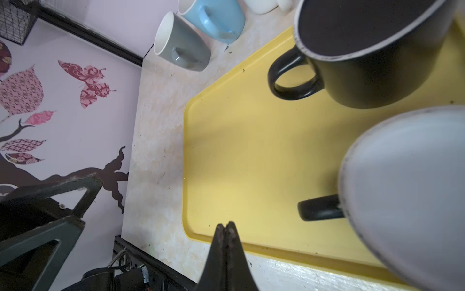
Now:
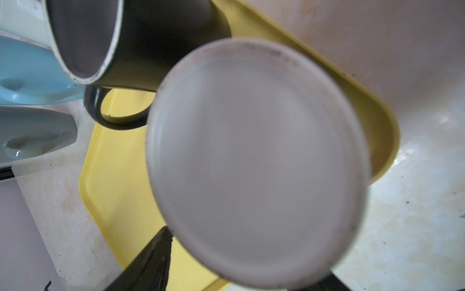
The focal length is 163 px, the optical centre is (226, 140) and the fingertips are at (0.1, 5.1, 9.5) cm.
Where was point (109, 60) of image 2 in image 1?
[354, 56]
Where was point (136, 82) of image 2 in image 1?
[330, 75]
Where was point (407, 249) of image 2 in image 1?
out of view
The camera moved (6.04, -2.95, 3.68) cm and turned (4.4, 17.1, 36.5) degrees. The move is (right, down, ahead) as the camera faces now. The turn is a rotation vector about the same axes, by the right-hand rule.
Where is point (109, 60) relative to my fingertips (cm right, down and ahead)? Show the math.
Match in image 1: (354, 56)
Lens distortion: small
Without the rotation = (354, 56) rotated by (-4.4, -17.1, -36.5) degrees = (232, 43)
Shift in x = 232 - 109 = 123 px
Pixels from centre = 232 - 226 = 6 px
Depth = (focal length * move right - pixels from centre * move ahead) / shift = (163 * 6.04 - 6 * 3.68) / 123 = (984.52 - 22.08) / 123 = 962.44 / 123 = 7.8 cm
Right of the camera: about -5.6 cm
Down from the camera: about -3.5 cm
Offset = (right, down, depth) - fingertips = (-5.6, -3.5, 7.8) - (0.1, 5.1, 9.5) = (-5.7, -8.6, -1.7) cm
Between the fingers? no
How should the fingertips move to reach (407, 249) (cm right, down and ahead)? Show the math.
Match in image 1: out of view, so can't triangulate
Estimated depth: about 11.1 cm
Right of the camera: about 12.4 cm
Down from the camera: about 7.0 cm
Offset = (right, down, depth) - fingertips = (12.4, 7.0, 11.1) - (0.1, 5.1, 9.5) = (12.3, 1.9, 1.6) cm
Between the fingers? no
